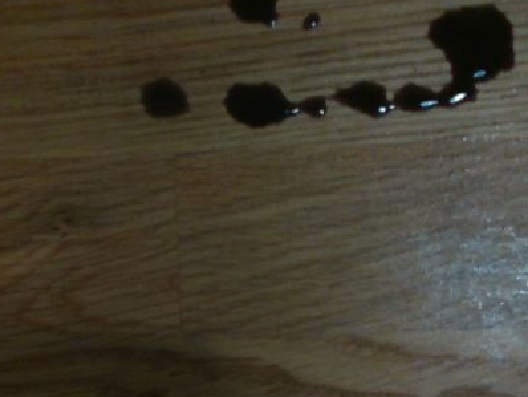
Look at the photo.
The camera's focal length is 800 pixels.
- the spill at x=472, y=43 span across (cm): 1.9
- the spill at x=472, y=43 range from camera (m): 0.208
